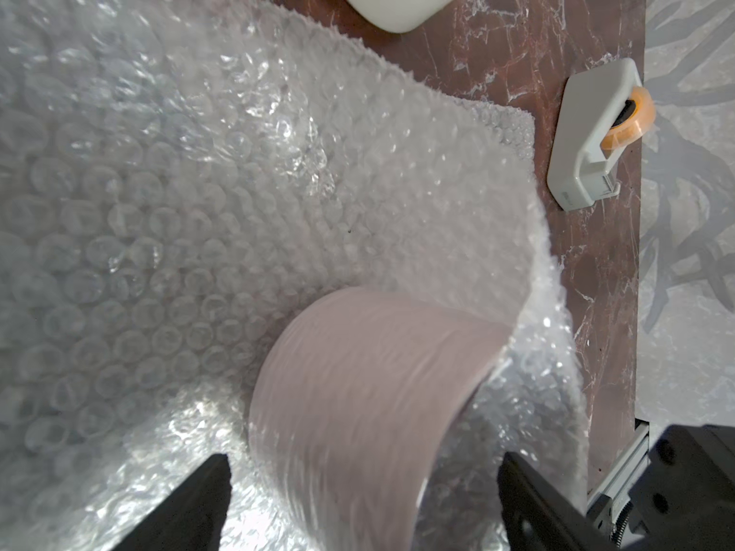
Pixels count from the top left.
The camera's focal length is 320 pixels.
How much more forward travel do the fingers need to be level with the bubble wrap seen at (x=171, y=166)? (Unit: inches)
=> 2.3in more.
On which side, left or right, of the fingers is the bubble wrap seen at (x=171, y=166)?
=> My answer: left.
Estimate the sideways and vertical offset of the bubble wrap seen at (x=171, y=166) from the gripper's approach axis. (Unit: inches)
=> You'd move 2.7in to the left and 2.8in up.
